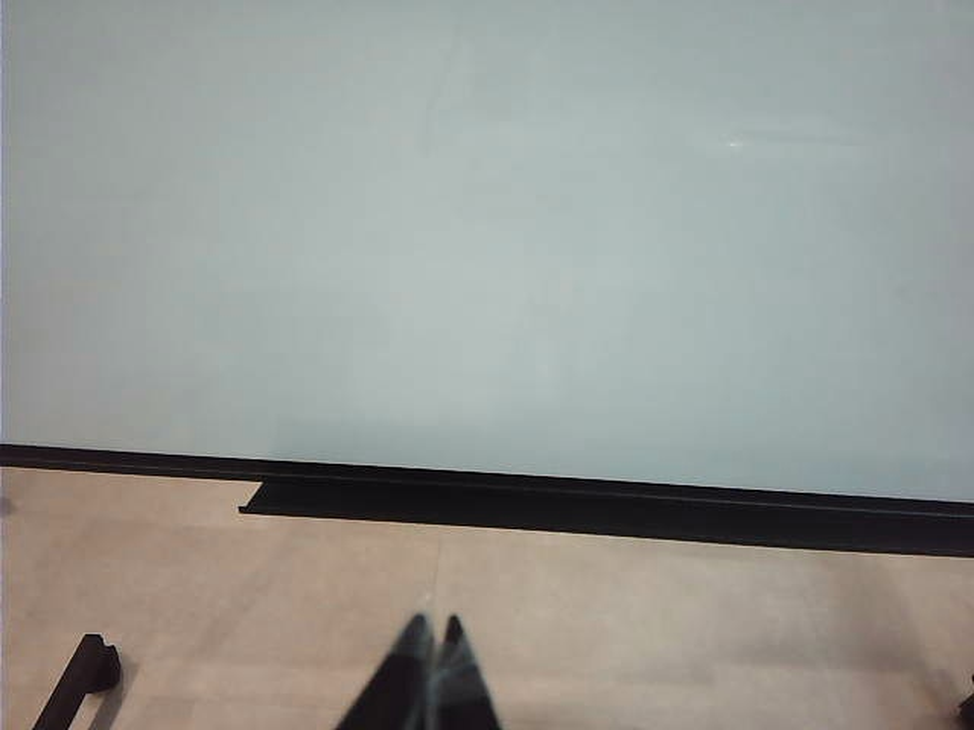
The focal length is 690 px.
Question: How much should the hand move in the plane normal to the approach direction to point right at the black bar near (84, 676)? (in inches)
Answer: left 9.2 in, down 10.8 in

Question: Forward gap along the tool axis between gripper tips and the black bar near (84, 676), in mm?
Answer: 198 mm

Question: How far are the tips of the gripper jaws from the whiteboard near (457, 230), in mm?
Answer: 426 mm

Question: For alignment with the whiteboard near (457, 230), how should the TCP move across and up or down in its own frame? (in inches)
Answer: left 1.0 in, down 3.0 in

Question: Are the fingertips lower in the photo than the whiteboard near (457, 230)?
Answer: yes

